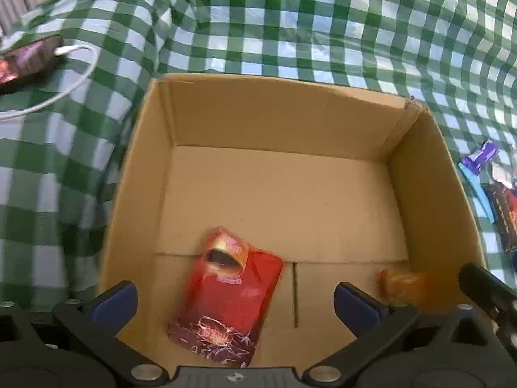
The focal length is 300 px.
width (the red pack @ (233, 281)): 7.4 cm.
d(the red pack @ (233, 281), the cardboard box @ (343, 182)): 17.2 cm.
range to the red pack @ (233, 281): 26.6 cm.
